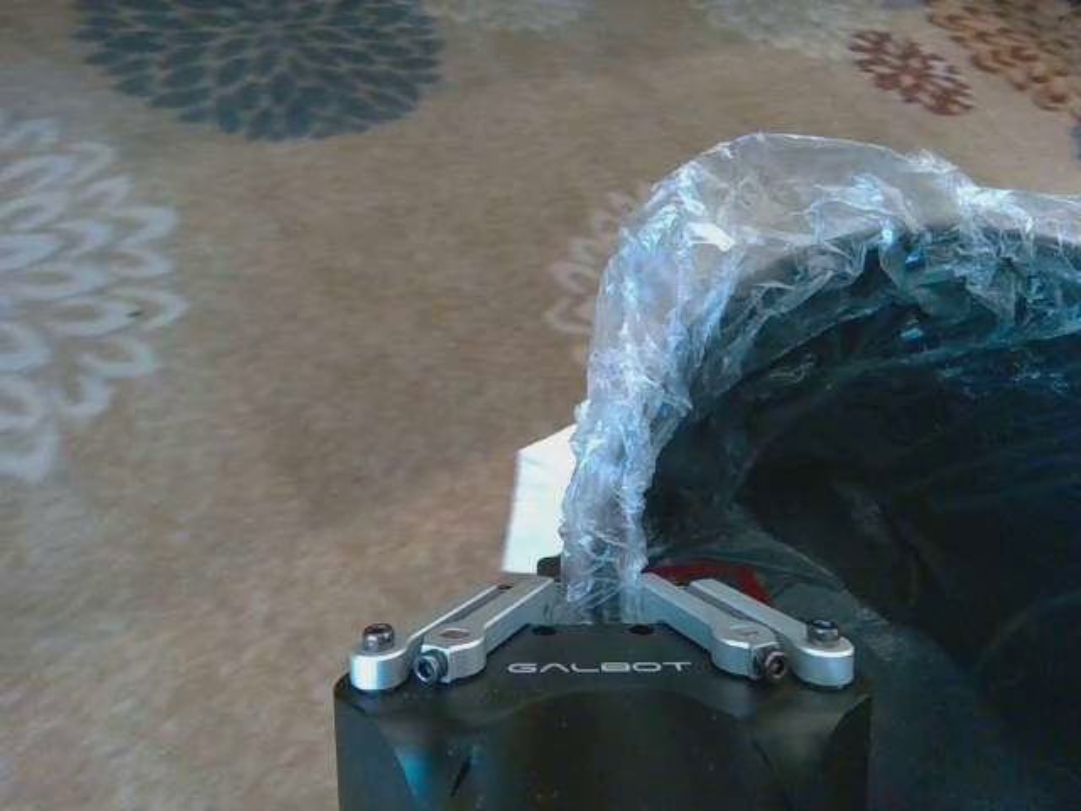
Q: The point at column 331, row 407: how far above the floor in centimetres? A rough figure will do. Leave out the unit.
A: 0
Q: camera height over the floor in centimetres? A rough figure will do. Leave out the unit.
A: 46
